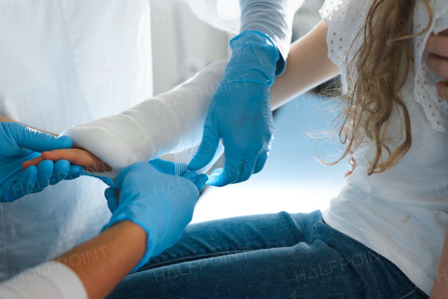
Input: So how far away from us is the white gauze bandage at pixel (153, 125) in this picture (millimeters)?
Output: 614
